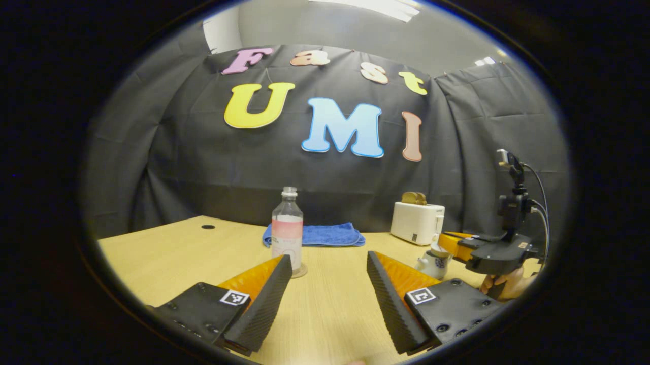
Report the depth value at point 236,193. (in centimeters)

Around 64.0 cm.

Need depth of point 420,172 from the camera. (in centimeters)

Maybe 77.5 cm.

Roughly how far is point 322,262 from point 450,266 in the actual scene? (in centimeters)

Straight line: 37.4 cm.

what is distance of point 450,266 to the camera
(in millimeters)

Somewhere near 299 mm.

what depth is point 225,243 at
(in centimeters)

Roughly 41.7 cm from the viewpoint.

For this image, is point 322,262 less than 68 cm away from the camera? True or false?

true

